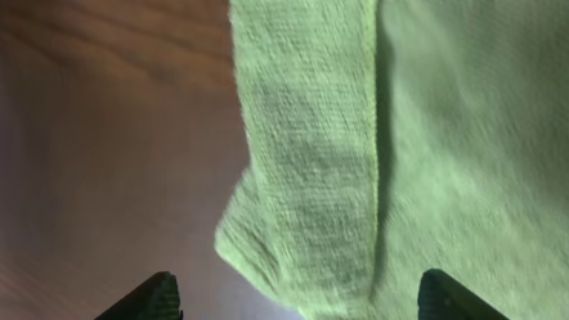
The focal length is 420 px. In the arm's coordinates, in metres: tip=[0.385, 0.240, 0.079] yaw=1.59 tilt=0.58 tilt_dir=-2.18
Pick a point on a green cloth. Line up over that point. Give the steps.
Green cloth: at (467, 52)
Going straight down, the gripper lands at: (393, 217)
Error right in the picture ≈ 0.026 m
Error up in the picture ≈ 0.066 m
Picture right, in the arm's axes = (cos(yaw), sin(yaw)) = (cos(1.59), sin(1.59)) = (-0.019, 1.000)
Picture up, in the arm's axes = (-sin(yaw), cos(yaw)) = (-1.000, -0.019)
Move = error right × picture right + error up × picture up = 0.026 × (-0.019, 1.000) + 0.066 × (-1.000, -0.019) = (-0.066, 0.025) m
Goal = tip + move = (0.385, 0.240) + (-0.066, 0.025) = (0.319, 0.265) m
Length of the move = √((-0.066)² + 0.025²) = 0.071 m
Lined up to begin with (within 0.02 m)? 0.071 ≥ 0.02, so no
